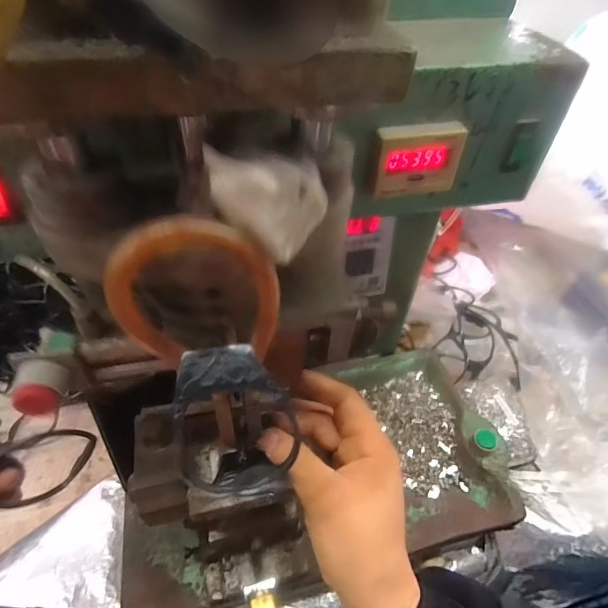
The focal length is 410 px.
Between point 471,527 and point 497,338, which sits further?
point 497,338

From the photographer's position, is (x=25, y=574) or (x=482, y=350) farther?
(x=482, y=350)

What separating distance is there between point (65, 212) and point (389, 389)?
40.0 centimetres

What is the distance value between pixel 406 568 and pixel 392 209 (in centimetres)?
21.4

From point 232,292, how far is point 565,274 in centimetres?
74.1

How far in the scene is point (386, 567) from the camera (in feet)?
0.76

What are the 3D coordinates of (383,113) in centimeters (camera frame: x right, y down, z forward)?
(4.0, -9.7, 21.0)

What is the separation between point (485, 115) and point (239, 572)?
379 millimetres

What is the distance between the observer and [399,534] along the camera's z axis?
9.64 inches

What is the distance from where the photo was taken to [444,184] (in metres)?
0.24

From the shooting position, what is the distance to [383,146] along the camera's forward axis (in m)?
0.21

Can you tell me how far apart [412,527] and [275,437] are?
198 millimetres

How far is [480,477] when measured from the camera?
415 millimetres

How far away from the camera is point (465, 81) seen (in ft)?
0.67

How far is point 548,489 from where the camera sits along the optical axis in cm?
49.0

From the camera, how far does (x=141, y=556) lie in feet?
1.22

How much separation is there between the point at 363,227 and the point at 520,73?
0.480ft

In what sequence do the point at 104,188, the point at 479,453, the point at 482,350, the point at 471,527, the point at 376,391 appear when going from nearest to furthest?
the point at 104,188 → the point at 471,527 → the point at 479,453 → the point at 376,391 → the point at 482,350

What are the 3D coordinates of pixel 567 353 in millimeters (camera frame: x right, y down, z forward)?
(341, 64, 535)

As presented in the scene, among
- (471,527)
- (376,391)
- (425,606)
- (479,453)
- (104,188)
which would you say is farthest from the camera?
(376,391)

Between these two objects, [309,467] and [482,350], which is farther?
[482,350]

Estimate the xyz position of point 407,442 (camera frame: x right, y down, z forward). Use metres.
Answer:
(0.108, 0.145, 0.432)

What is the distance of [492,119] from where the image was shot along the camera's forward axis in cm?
22.6
